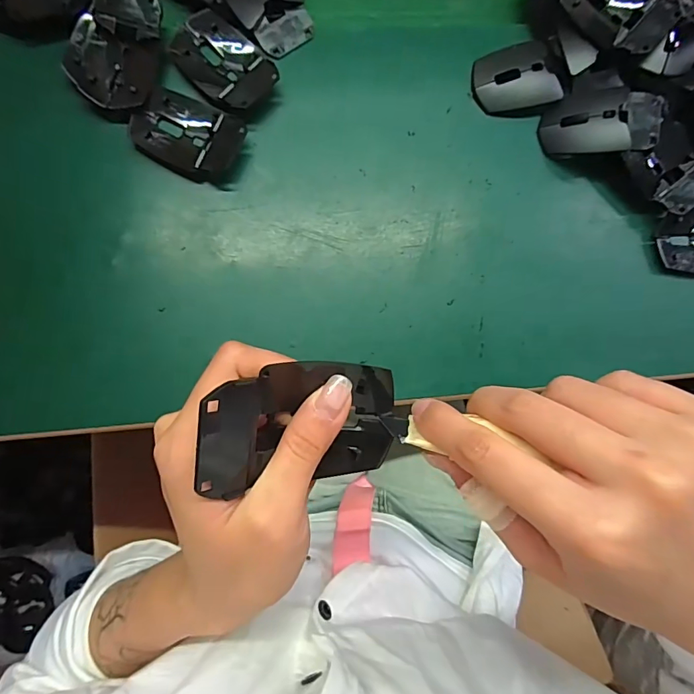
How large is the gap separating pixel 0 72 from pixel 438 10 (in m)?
0.341

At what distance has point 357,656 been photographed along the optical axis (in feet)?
0.881

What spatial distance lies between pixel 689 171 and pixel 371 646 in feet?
1.355

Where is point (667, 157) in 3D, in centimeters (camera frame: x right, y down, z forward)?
(25.7, -15.1, 36.0)

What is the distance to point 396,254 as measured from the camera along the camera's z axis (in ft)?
1.130

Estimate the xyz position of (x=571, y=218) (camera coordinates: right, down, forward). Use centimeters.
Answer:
(18.0, -10.3, 36.0)

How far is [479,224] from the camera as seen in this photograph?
356mm

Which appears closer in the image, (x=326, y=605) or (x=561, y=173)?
(x=326, y=605)

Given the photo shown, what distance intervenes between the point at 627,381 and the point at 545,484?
0.191 feet

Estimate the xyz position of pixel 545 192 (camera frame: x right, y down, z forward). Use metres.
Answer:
(0.160, -0.124, 0.361)

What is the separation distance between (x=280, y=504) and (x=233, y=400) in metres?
0.042

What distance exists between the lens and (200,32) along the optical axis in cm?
33.7

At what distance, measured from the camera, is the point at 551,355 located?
34.4 centimetres

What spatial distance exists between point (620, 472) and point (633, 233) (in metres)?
0.303

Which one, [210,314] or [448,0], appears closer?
[210,314]

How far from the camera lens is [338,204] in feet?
1.127

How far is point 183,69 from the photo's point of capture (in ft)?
1.100

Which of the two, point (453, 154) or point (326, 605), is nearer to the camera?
point (326, 605)

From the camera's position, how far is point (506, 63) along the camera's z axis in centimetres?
35.3

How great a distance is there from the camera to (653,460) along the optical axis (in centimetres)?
13.3

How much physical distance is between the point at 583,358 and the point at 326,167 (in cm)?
24.5
